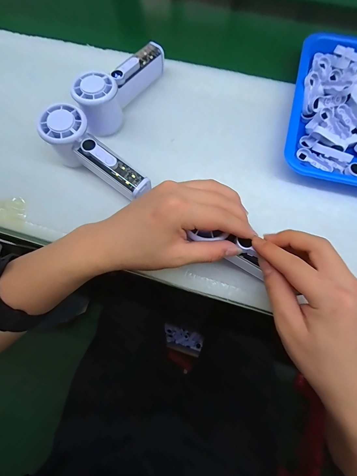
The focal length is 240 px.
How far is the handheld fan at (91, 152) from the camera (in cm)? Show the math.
Opposite edges: (47, 108), (136, 198)
Physical span ≈ 15.8 cm
Span in pixels = √((136 - 47)² + (198 - 108)²) = 127 px
Depth = focal length × physical span / span in pixels = 240 × 15.8 / 127 = 29.9 cm
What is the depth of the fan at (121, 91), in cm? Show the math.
Opposite edges: (72, 98), (163, 53)
Physical span ≈ 14.4 cm
Span in pixels = √((163 - 72)² + (98 - 53)²) = 102 px
Depth = focal length × physical span / span in pixels = 240 × 14.4 / 102 = 33.9 cm
